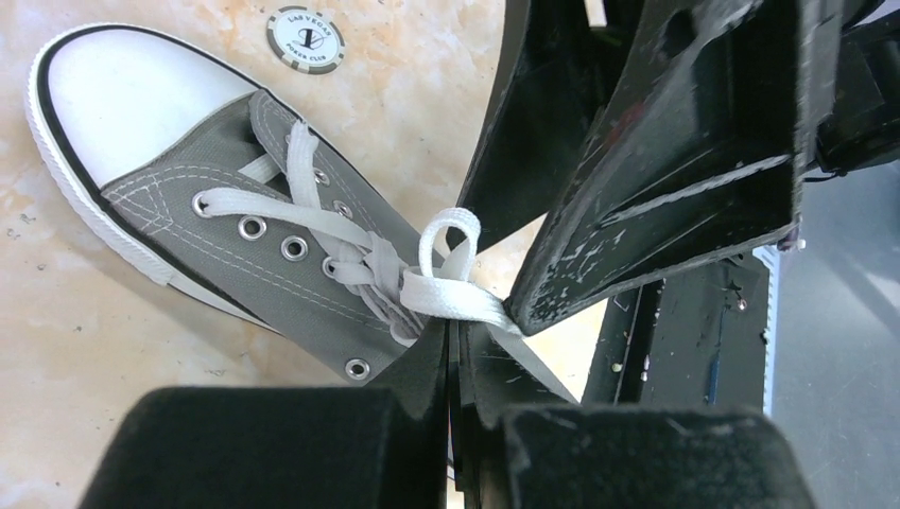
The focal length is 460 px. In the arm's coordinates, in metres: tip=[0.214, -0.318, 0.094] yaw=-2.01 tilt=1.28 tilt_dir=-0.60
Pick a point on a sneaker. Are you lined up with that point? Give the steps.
Sneaker: at (207, 185)
Spot straight below the gripper: (457, 314)
Gap right in the picture ~ -0.081 m
Gap up in the picture ~ 0.043 m
Picture right, in the arm's axes = (cos(yaw), sin(yaw)) = (cos(-2.01), sin(-2.01)) = (-0.425, -0.905)
Picture up, in the arm's axes = (-sin(yaw), cos(yaw)) = (0.905, -0.425)
Move = gap right * picture right + gap up * picture up = -0.081 * (-0.425, -0.905) + 0.043 * (0.905, -0.425) = (0.073, 0.055) m
New position = tip + move = (0.214, -0.318) + (0.073, 0.055) = (0.287, -0.263) m
Distance to move = sqrt(0.073**2 + 0.055**2) = 0.091 m
Lined up (within 0.02 m)? 0.091 >= 0.02, so no
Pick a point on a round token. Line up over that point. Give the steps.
Round token: at (305, 34)
Spot straight below the gripper: (457, 314)
Gap right in the picture ~ -0.056 m
Gap up in the picture ~ 0.160 m
Picture right, in the arm's axes = (cos(yaw), sin(yaw)) = (cos(-2.01), sin(-2.01)) = (-0.425, -0.905)
Picture up, in the arm's axes = (-sin(yaw), cos(yaw)) = (0.905, -0.425)
Move = gap right * picture right + gap up * picture up = -0.056 * (-0.425, -0.905) + 0.160 * (0.905, -0.425) = (0.169, -0.017) m
New position = tip + move = (0.214, -0.318) + (0.169, -0.017) = (0.383, -0.335) m
Distance to move = sqrt(0.169**2 + (-0.017)**2) = 0.170 m
Already lined up (within 0.02 m)? 0.170 >= 0.02, so no
